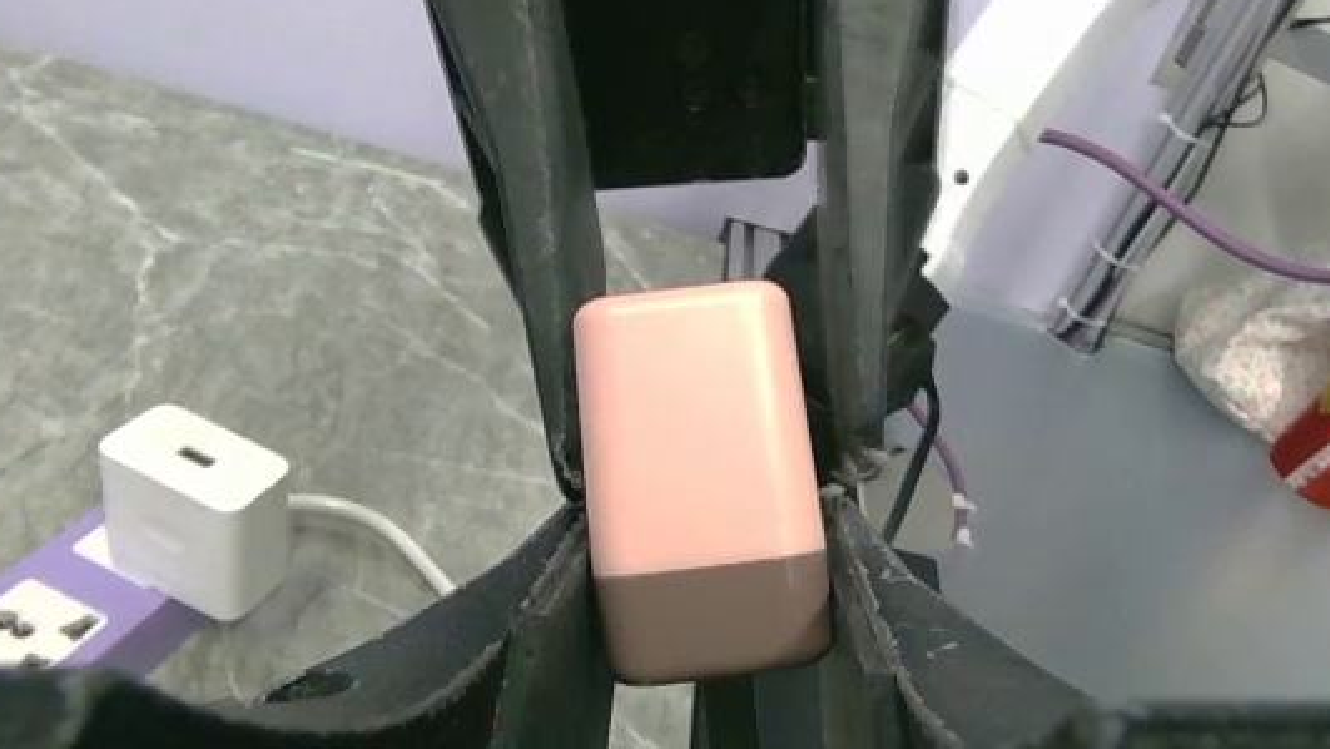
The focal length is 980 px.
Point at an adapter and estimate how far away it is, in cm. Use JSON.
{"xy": [196, 512], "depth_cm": 31.6}
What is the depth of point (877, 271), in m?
0.125
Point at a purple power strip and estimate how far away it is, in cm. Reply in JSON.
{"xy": [16, 609], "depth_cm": 32.3}
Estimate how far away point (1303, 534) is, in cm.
68.4
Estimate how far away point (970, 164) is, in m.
0.444
